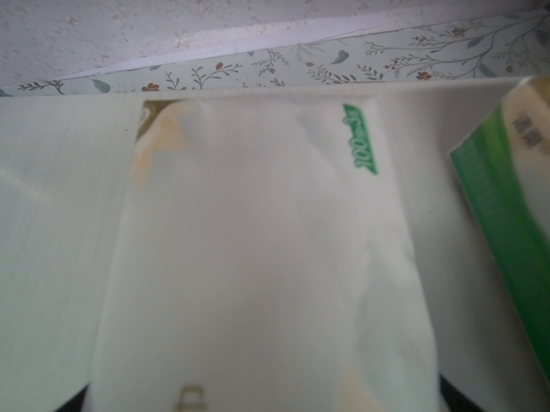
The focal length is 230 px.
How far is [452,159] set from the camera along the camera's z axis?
0.425 feet

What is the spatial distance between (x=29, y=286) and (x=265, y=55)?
0.283 metres

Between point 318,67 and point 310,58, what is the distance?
0.017m

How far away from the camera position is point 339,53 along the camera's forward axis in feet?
0.897

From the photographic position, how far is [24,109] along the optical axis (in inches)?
6.01

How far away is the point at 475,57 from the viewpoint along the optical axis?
270 millimetres

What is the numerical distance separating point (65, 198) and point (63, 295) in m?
0.052

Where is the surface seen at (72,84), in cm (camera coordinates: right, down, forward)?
(-23.0, -12.8, 25.1)

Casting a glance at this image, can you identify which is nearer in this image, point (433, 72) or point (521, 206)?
point (521, 206)

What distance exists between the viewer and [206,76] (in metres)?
0.258

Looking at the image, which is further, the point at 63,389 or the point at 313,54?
the point at 313,54

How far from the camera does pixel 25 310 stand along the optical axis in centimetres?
10.6

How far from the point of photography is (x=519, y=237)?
0.099 metres

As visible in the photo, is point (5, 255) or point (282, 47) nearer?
point (5, 255)

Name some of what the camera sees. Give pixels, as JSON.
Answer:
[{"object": "white box", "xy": [262, 232]}]

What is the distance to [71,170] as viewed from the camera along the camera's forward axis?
135 mm

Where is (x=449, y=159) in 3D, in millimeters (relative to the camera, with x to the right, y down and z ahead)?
(103, -26, 139)

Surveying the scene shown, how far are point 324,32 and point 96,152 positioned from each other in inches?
11.50
